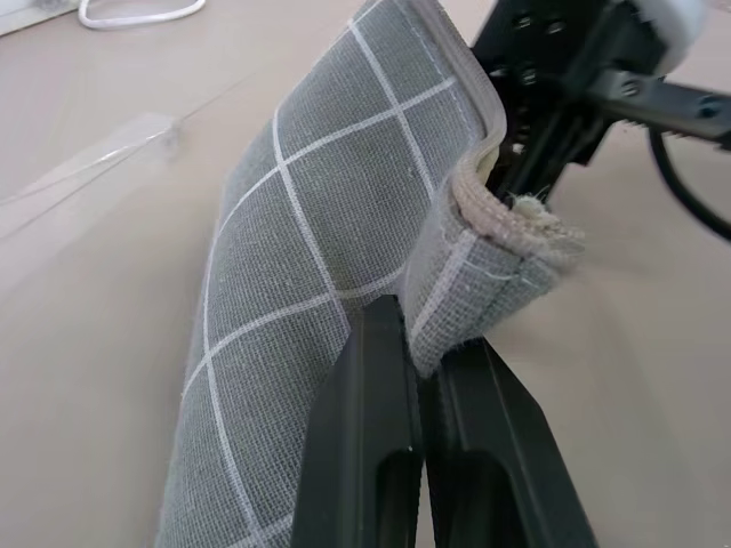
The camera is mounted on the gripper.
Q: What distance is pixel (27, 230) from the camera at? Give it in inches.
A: 8.0 inches
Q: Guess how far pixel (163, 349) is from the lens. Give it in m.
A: 0.154 metres
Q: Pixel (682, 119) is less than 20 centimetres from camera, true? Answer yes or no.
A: yes
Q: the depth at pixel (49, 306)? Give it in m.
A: 0.171 metres
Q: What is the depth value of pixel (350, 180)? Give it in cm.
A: 11.6 centimetres
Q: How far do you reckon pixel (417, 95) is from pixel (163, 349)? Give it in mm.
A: 116 millimetres
